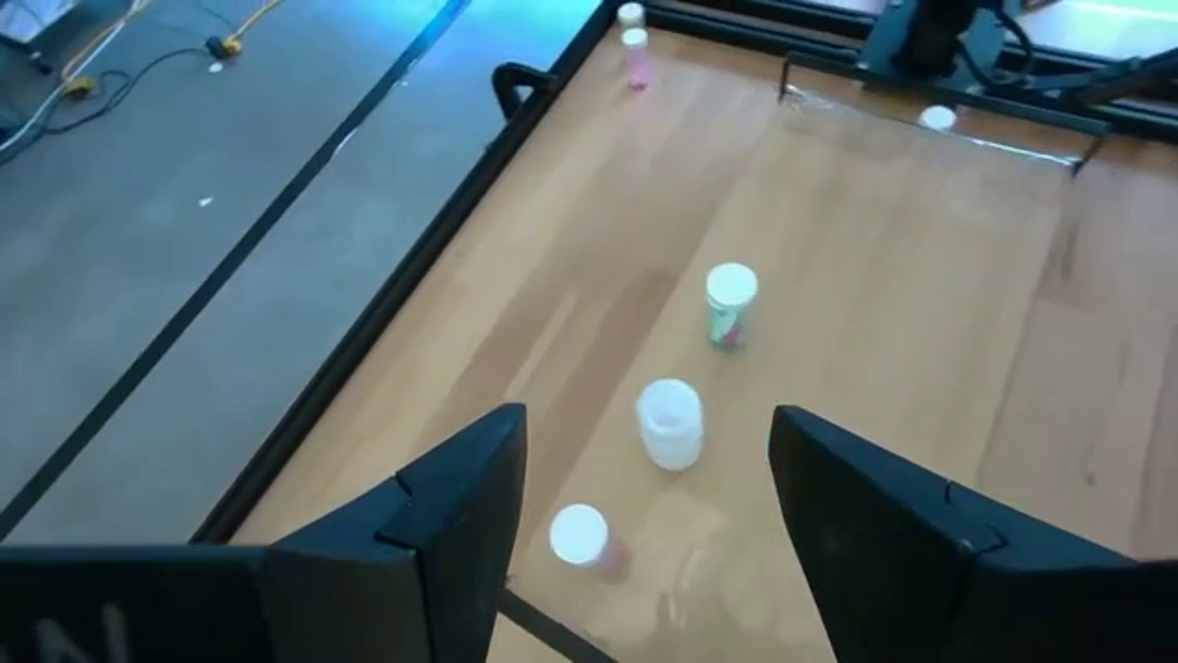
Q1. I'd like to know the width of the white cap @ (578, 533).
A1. 0.026 m

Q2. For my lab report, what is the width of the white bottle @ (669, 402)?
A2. 0.031 m

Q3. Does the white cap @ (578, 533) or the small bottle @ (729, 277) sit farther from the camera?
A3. The small bottle

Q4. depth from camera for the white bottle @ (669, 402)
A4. 0.291 m

